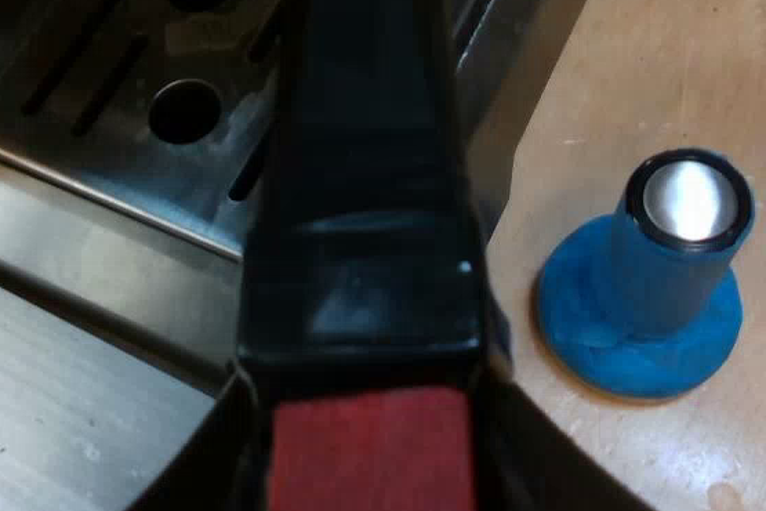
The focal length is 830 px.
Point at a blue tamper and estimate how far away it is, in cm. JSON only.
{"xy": [642, 281], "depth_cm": 18.2}
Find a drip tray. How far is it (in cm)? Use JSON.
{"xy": [90, 73], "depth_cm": 22.2}
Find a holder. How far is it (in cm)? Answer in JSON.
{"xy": [366, 156], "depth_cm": 9.4}
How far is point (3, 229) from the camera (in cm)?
21.1
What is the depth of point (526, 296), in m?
0.24
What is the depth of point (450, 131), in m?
0.10
